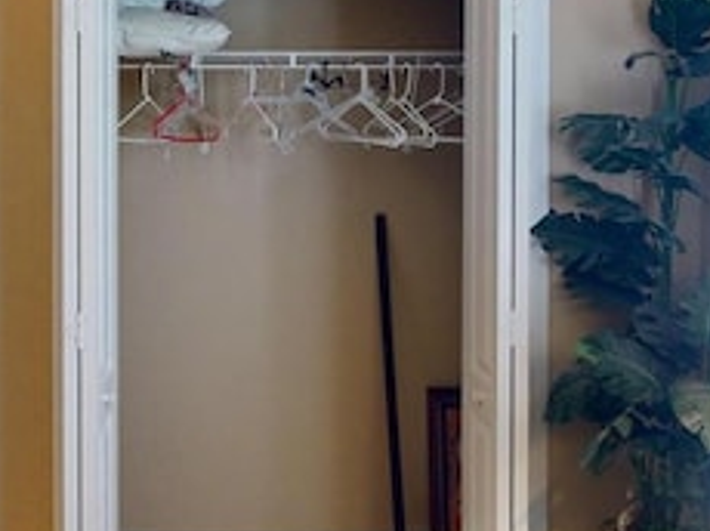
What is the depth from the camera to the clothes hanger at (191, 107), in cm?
311.5
